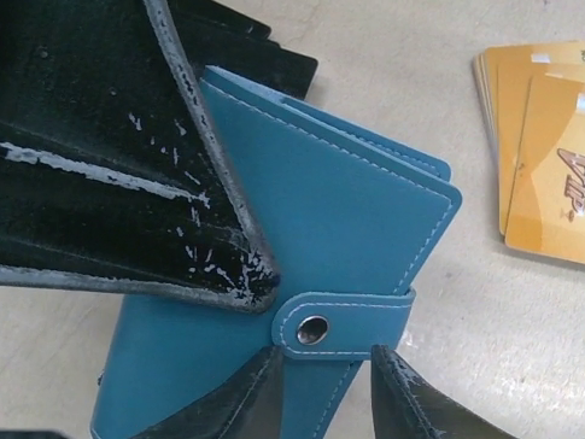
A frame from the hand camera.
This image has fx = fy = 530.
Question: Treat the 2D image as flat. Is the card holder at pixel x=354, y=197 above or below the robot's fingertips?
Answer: above

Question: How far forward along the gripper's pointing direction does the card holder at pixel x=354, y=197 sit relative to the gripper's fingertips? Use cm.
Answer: around 2.3 centimetres

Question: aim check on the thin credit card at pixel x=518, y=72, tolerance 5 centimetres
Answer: no

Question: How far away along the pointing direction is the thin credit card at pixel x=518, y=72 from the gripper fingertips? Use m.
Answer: around 0.152 metres

